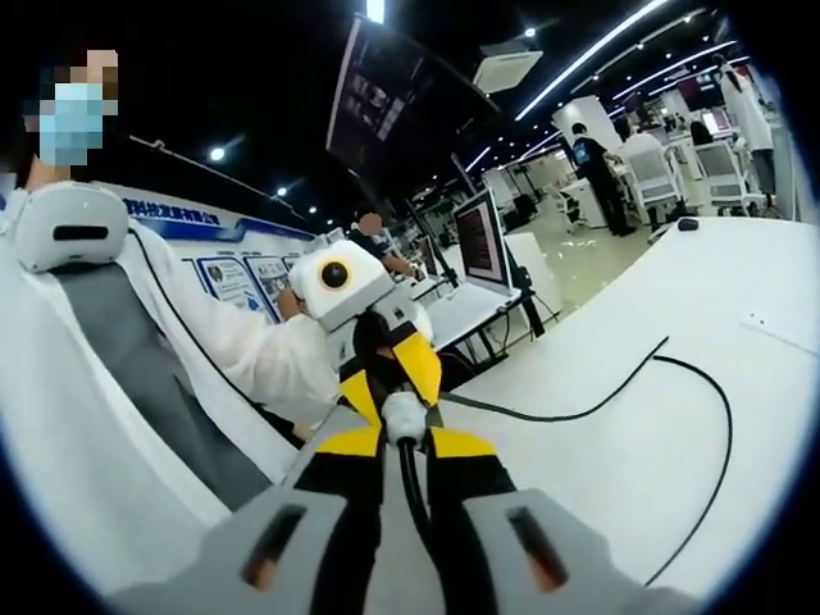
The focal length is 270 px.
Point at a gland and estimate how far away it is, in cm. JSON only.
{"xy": [404, 418], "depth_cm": 11.9}
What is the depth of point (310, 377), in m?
0.347
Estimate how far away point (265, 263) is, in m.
2.733
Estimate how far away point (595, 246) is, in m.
2.896
